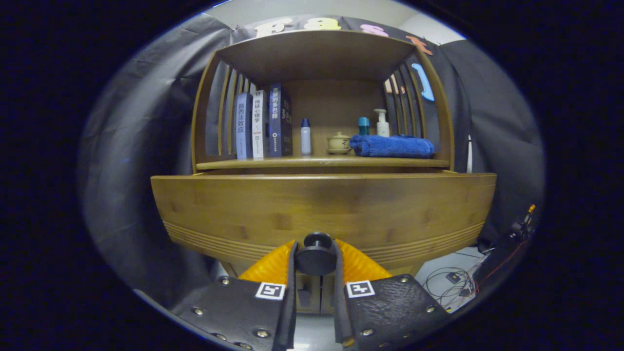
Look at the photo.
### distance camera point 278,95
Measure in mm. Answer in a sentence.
The camera's distance to point 278,95 comes out to 406mm.

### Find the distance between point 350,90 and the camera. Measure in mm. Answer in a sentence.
Looking through the camera, point 350,90 is about 539mm away.

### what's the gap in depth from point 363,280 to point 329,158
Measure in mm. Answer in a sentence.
Measured from the camera, point 329,158 sits behind point 363,280 by 179mm.

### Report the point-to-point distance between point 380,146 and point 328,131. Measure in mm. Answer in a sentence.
The vector from point 380,146 to point 328,131 has a length of 326mm.

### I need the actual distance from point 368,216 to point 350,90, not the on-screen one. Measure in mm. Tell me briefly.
Straight-line distance, point 368,216 to point 350,90: 617mm.

